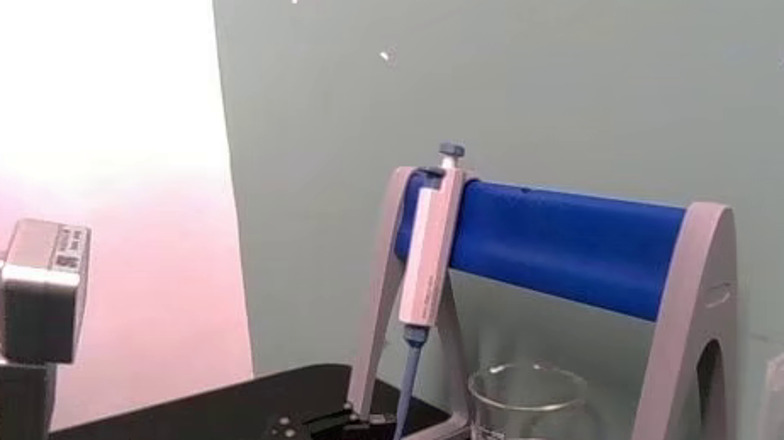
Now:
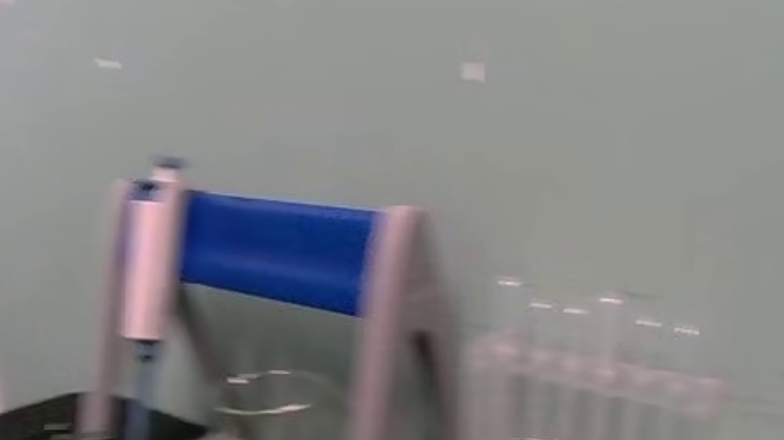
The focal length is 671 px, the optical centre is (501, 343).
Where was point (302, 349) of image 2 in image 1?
[553, 344]
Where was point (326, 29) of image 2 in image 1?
[619, 14]
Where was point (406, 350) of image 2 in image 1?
[694, 360]
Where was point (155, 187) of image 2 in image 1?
[442, 175]
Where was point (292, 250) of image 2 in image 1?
[577, 245]
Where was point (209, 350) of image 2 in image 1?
[460, 338]
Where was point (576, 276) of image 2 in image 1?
out of view
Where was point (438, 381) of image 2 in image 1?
[717, 395]
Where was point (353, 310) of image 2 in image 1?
[643, 312]
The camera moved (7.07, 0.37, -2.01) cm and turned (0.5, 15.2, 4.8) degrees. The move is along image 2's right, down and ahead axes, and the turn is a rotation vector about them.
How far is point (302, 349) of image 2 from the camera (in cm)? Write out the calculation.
Match in image 1: (553, 344)
Lens distortion: small
With the camera's turn undone = (553, 344) rotated by (-0.5, -15.2, -4.8) degrees = (374, 353)
Parallax in x = 374 - 302 = 72 px
Pixels from centre = 374 - 501 = -127 px
Depth = (focal length * move right - pixels from centre * move ahead) / parallax = (671 * 7.07 - (-127) * (-2.01)) / 72 = (4743.97 - 255.27) / 72 = 4488.7 / 72 = 62.3 cm
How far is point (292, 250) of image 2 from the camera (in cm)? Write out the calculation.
Match in image 1: (577, 245)
Lens distortion: small
With the camera's turn undone = (577, 245) rotated by (-0.5, -15.2, -4.8) degrees = (390, 252)
Parallax in x = 390 - 292 = 98 px
Pixels from centre = 390 - 501 = -111 px
Depth = (focal length * move right - pixels from centre * move ahead) / parallax = (671 * 7.07 - (-111) * (-2.01)) / 98 = (4743.97 - 223.11) / 98 = 4520.86 / 98 = 46.1 cm
